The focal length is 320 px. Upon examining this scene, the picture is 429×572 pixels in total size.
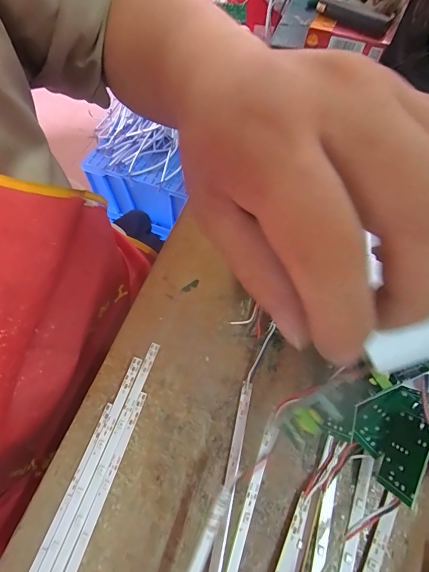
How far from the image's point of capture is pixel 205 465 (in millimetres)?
193

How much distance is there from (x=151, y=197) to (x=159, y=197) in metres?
0.020

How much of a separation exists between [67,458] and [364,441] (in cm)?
17.1

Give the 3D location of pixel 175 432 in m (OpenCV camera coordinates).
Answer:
(-0.024, 0.089, 0.200)

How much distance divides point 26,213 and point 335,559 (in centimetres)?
26.8

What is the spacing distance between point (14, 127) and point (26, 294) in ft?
0.382

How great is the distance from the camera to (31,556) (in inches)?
6.82

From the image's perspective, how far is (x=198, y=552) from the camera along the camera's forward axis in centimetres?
14.8

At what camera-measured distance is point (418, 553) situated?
0.176m

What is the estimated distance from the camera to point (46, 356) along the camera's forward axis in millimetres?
219

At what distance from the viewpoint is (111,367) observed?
21.6cm

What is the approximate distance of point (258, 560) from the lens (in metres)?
0.173

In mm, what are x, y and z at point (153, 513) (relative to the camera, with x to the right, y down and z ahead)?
(-34, 126, 183)

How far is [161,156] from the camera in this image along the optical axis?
0.722 meters

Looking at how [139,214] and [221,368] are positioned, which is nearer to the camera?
[221,368]

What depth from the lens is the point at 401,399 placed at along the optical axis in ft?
0.597

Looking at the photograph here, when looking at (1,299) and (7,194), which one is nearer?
(1,299)

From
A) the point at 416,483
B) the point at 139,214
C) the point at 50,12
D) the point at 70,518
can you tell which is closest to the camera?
the point at 416,483

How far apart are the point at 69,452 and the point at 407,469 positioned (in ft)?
0.601

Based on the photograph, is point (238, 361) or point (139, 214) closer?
point (238, 361)

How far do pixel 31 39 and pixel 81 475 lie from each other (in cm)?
28.1

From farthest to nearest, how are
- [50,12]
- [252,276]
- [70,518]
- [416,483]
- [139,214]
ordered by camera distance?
[139,214], [50,12], [70,518], [416,483], [252,276]

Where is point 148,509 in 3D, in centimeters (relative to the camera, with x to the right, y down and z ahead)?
(-3.7, 12.4, 18.3)
